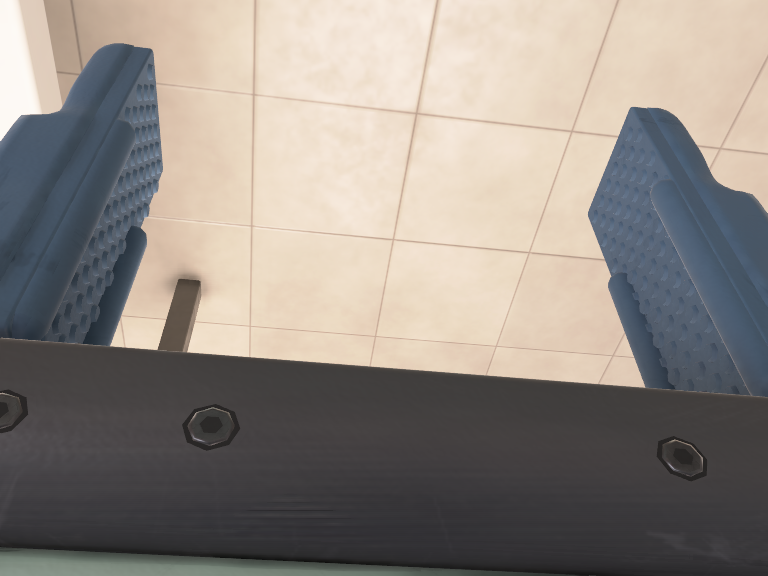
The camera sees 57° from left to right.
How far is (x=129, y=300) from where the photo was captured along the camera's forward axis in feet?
5.331

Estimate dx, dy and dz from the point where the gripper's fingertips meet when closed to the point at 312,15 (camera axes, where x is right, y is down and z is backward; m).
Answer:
(-0.122, -0.426, -1.046)

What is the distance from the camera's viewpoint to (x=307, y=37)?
122.2 cm

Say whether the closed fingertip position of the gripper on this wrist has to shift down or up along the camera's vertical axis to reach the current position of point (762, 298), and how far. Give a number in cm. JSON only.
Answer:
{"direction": "down", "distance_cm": 3.3}

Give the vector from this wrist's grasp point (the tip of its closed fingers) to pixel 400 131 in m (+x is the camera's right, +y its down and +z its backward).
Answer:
(0.030, -0.264, -1.196)

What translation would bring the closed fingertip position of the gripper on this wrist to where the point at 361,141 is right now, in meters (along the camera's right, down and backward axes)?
(-0.044, -0.248, -1.209)

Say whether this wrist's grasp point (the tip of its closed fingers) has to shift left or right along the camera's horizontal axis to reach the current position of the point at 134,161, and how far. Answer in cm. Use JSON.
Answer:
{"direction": "left", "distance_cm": 4.6}

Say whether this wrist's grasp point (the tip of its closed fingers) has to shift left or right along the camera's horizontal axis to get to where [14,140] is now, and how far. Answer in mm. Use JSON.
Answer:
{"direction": "left", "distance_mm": 56}

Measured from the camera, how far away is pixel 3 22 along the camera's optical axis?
471mm

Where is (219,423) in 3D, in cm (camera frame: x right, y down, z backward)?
(-1.4, 1.2, -6.2)

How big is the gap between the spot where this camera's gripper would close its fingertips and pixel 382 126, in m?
1.219

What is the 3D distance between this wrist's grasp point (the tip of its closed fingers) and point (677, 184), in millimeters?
58

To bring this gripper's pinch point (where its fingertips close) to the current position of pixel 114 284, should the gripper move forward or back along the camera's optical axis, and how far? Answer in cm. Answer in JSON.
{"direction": "back", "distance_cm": 3.1}

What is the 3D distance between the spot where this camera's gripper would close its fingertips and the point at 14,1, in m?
0.425

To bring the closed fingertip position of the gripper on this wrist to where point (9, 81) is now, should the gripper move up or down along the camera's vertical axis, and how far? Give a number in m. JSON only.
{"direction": "up", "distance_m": 0.113}

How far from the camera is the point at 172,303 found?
152.1 cm

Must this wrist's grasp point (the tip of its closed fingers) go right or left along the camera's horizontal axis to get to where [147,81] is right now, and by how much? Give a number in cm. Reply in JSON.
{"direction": "left", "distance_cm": 4.6}

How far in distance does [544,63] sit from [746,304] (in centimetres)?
124.8

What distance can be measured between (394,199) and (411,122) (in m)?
0.177

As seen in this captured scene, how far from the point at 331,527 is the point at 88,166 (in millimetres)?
72
